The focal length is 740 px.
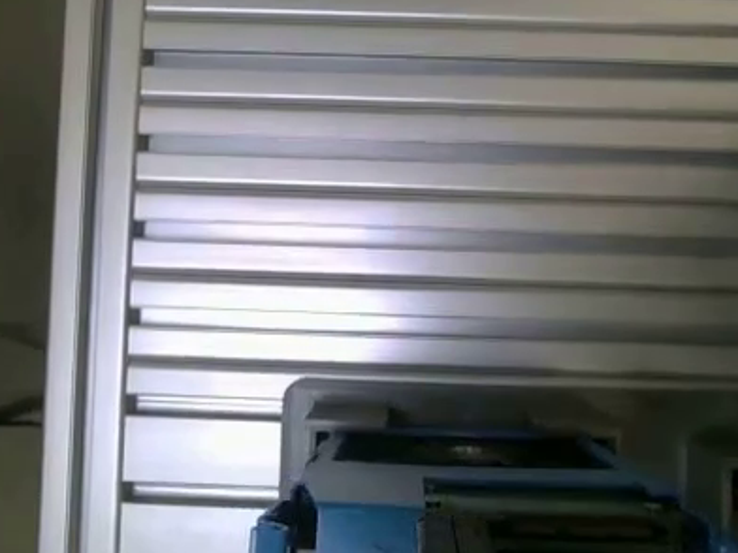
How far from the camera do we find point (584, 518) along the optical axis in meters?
0.183

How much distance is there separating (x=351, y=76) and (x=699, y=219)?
6.70 inches

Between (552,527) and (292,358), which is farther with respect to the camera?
(292,358)

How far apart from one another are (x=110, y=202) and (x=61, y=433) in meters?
0.108

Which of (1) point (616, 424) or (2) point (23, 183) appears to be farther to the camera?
(2) point (23, 183)

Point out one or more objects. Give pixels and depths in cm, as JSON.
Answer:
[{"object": "grey holder", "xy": [529, 410], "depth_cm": 32.7}]

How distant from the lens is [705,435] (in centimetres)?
32.0

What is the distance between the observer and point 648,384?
0.326m

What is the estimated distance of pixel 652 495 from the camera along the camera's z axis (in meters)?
0.203

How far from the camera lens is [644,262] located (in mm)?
327

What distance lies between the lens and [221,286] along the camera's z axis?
0.340 metres

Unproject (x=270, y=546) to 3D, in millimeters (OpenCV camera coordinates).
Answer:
(-23, 62, 174)

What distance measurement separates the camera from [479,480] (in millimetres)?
213

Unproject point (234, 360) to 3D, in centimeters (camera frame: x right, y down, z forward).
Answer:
(-6.1, 3.8, 33.9)

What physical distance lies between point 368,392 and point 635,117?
17.2 centimetres

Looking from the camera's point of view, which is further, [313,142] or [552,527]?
[313,142]

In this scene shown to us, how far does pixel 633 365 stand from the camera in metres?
0.327

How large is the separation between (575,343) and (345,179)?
4.98 inches
